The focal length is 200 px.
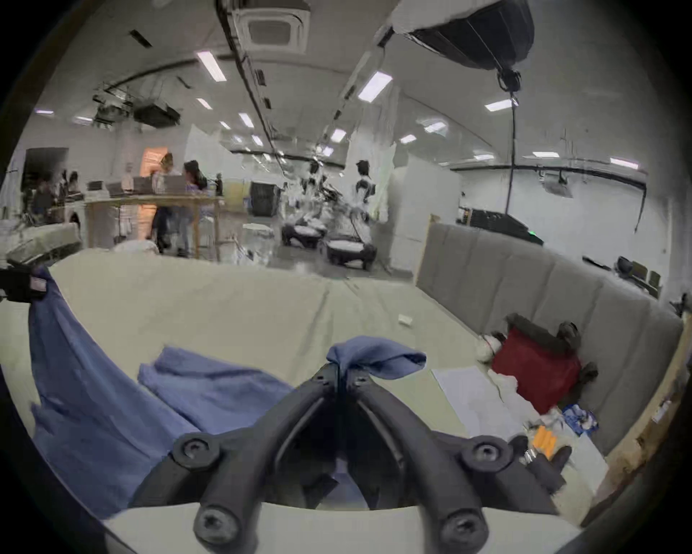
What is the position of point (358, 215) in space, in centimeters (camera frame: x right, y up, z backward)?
(17.8, 86.4, -280.2)

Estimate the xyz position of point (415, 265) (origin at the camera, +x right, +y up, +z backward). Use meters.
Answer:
(1.074, 0.187, -3.084)

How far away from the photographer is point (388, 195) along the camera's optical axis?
336.9 centimetres

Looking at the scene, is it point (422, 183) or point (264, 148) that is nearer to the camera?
point (422, 183)

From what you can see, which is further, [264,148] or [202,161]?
[264,148]

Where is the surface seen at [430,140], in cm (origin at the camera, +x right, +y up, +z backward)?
(335.0, 542.1, -650.4)

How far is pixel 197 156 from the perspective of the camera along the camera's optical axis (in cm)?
497.5

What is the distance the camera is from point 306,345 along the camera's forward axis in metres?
0.44

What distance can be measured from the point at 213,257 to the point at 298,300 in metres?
2.25

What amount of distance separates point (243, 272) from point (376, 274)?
2288mm

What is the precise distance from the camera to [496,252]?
1.861ft

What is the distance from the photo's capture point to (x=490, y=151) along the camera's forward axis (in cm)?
564.7

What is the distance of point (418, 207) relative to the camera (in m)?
2.80

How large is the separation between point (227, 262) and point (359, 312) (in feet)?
7.12

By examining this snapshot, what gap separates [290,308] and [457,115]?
7.77 metres

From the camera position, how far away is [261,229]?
2.19 meters

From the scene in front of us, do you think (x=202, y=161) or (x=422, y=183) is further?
(x=202, y=161)

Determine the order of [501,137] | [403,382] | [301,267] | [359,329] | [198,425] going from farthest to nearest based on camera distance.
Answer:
1. [501,137]
2. [301,267]
3. [359,329]
4. [403,382]
5. [198,425]

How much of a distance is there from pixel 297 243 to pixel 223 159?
667.8 cm

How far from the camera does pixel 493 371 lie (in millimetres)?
407

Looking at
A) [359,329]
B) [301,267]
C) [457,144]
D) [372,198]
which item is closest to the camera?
[359,329]

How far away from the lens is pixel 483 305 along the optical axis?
0.60 m

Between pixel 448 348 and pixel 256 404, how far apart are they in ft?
1.65
